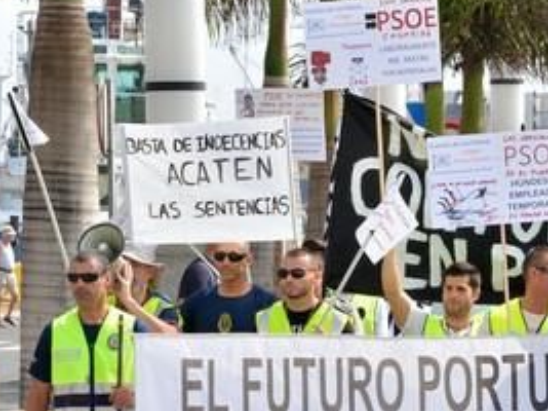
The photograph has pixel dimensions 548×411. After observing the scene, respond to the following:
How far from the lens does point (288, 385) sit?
11.7 m

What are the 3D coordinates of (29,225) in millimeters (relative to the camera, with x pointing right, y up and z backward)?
(-1574, -126, -17817)

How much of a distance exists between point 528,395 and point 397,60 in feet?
9.43

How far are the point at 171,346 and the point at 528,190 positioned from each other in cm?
254

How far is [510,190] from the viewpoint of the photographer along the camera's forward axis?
13.5m

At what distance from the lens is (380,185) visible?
46.0ft

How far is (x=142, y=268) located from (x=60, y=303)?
3.24 metres

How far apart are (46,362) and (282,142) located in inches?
106

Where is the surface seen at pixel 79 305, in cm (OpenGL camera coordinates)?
(-85, -43, -1198)

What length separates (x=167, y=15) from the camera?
1864cm

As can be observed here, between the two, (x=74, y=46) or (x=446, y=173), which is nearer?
(x=446, y=173)

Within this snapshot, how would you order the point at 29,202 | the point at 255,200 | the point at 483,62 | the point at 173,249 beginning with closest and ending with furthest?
the point at 255,200 < the point at 29,202 < the point at 173,249 < the point at 483,62

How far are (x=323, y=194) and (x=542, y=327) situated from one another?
56.7ft

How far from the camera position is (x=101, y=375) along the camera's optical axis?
11.8 m

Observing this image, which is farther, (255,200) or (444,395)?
(255,200)

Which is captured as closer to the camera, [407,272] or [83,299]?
[83,299]

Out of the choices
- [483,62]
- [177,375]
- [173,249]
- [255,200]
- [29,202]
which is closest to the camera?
[177,375]

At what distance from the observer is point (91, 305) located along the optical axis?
11.9 metres

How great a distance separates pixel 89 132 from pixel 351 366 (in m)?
6.63

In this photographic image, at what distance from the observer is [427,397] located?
1169cm

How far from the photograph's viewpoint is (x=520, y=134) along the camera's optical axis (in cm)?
1336

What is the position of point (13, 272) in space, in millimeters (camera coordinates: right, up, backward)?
(-5377, -1378, -56997)

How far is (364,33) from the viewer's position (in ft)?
46.0
